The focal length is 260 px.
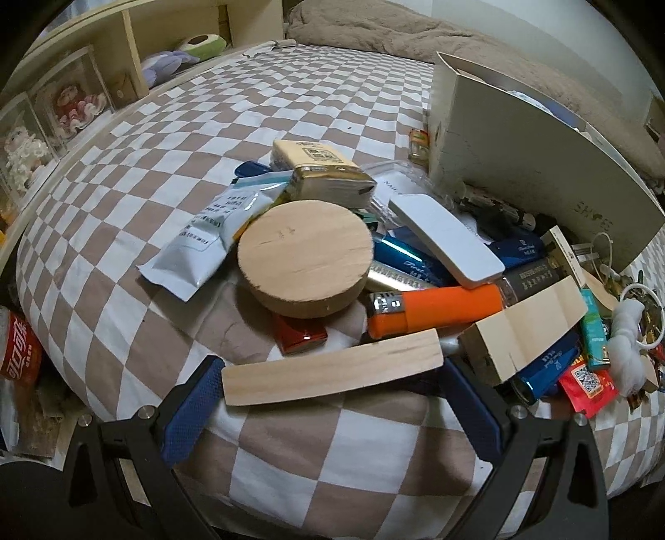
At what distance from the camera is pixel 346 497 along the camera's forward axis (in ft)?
0.285

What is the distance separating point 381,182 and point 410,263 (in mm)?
94

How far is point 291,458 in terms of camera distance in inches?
3.69

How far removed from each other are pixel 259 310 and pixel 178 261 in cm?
5.0

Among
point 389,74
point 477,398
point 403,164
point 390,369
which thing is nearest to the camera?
point 477,398

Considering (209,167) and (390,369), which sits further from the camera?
(209,167)

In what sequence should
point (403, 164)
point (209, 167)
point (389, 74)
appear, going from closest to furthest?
point (209, 167), point (403, 164), point (389, 74)

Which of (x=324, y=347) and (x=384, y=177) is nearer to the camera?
(x=324, y=347)

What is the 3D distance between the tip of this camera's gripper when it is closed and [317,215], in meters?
0.072

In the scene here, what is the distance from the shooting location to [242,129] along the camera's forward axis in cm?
24.0

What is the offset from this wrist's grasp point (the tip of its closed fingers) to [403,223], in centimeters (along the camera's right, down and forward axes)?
(5.0, -7.6, 3.4)

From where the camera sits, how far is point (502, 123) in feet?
0.415

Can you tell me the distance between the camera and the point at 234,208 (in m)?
0.125

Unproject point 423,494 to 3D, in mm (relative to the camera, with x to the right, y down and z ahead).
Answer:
(45, 101, 86)

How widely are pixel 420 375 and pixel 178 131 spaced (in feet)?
1.180

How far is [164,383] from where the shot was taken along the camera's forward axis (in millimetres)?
102

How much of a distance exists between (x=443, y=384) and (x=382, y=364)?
3.1 cm

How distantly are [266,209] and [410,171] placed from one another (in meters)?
0.153

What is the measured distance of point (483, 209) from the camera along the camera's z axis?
0.172 meters

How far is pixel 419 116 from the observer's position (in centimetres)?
30.6

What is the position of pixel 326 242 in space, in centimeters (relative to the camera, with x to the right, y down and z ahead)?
(-0.2, -2.0, 12.1)

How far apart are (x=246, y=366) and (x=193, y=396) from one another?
0.028 metres

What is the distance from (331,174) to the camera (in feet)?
0.470

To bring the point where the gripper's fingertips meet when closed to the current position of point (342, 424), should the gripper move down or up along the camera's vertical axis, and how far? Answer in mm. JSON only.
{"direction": "down", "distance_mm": 28}

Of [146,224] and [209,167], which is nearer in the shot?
[146,224]

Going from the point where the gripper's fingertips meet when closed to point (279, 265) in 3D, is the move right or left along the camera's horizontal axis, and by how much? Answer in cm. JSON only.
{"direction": "left", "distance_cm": 2.3}

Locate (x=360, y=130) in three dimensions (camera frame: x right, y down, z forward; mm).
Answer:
(36, -181, 258)
